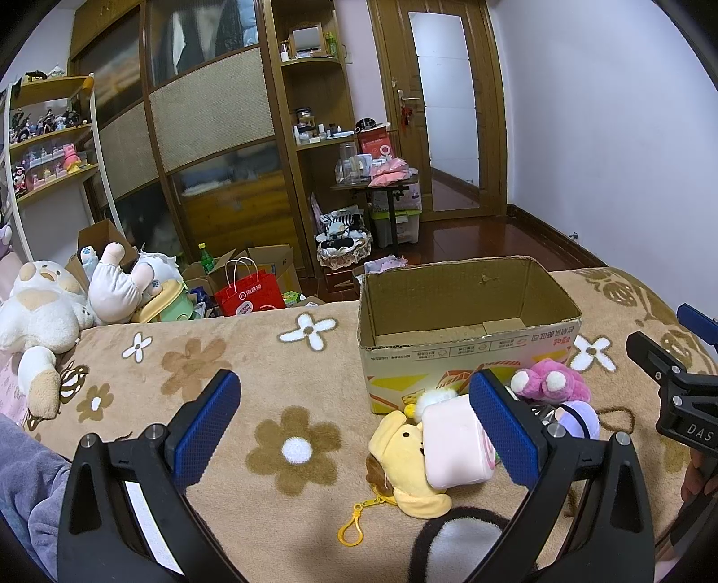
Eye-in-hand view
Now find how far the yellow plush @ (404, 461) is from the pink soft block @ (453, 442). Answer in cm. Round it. about 5 centimetres
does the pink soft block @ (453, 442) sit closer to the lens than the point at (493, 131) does yes
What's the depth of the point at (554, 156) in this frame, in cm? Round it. about 125 centimetres
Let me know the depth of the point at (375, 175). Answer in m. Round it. about 1.11 metres
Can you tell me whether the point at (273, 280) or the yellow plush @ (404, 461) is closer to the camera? the yellow plush @ (404, 461)
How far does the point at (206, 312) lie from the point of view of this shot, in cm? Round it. about 86 centimetres
